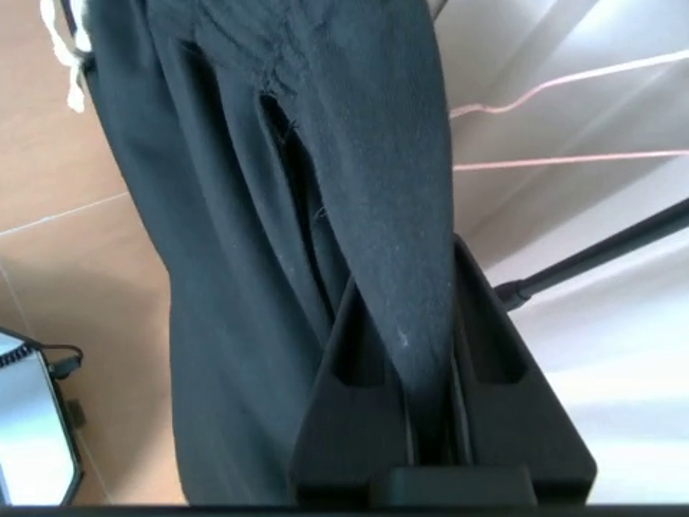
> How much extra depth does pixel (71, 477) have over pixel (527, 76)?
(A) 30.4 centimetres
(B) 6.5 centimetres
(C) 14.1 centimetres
(C) 14.1 centimetres
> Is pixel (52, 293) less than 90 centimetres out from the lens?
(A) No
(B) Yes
(A) No
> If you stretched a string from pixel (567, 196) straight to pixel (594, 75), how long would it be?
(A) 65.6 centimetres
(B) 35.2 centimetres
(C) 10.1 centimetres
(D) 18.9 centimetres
(D) 18.9 centimetres
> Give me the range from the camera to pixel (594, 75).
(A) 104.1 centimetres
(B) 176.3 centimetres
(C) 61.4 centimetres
(C) 61.4 centimetres
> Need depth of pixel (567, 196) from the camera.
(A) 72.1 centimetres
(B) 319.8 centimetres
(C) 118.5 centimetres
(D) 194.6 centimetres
(A) 72.1 centimetres
